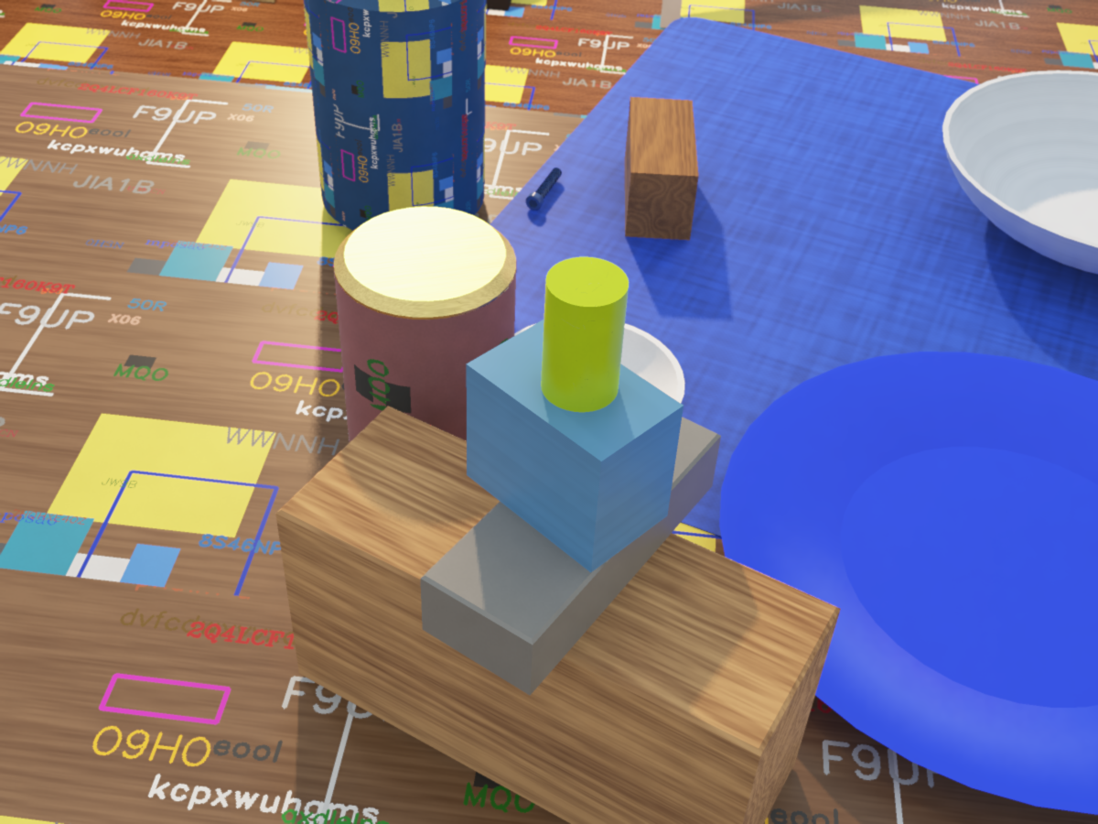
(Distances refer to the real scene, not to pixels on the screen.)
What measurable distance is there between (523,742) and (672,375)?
0.22m

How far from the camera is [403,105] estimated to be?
2.053ft

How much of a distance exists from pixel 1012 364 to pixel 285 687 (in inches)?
14.08

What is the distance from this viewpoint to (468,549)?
1.242ft

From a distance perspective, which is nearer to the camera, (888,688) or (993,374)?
(888,688)

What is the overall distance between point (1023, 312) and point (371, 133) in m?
0.34

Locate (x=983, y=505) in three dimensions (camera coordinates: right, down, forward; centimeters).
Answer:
(18.4, 4.0, 55.3)

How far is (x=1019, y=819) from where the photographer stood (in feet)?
1.47

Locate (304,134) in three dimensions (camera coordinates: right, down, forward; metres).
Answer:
(-0.143, -0.162, 0.762)

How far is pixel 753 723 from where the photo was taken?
36.8 centimetres

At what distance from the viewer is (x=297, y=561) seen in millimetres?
433

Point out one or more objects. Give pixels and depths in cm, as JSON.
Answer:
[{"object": "cylinder", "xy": [583, 333], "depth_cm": 33.9}]

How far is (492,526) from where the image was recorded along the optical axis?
15.18 inches

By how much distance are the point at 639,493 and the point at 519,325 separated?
10.95 inches

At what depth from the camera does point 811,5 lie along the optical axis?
2597mm

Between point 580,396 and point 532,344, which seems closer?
point 580,396

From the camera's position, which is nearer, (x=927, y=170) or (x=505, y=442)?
(x=505, y=442)

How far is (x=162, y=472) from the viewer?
21.83 inches
